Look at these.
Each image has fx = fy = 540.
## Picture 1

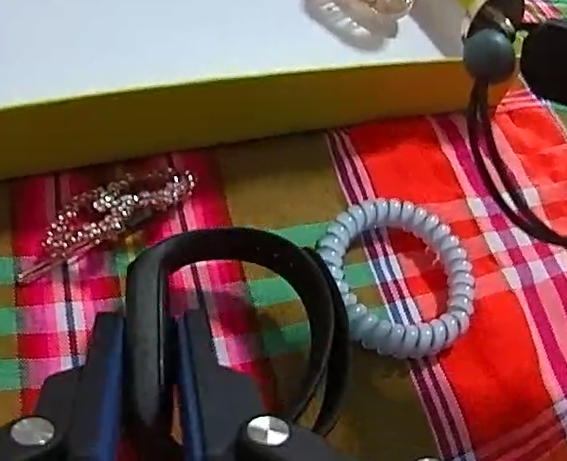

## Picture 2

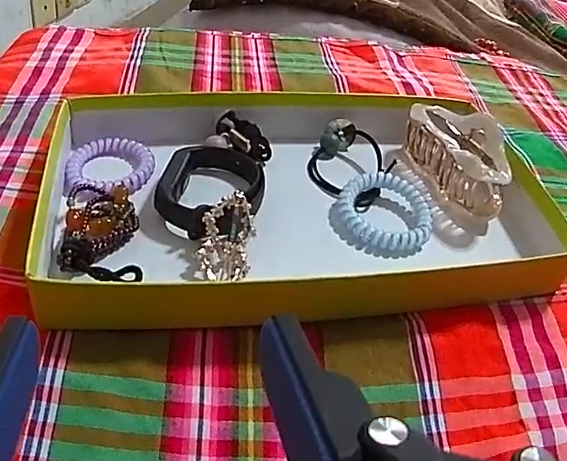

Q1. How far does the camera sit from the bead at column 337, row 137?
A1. about 33.2 centimetres

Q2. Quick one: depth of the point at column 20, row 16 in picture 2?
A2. about 100.1 centimetres

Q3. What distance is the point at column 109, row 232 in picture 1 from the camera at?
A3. about 14.6 centimetres

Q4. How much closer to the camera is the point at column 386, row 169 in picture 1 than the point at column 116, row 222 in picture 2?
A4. 6.4 centimetres

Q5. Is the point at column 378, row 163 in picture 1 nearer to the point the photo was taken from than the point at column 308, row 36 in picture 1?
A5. yes

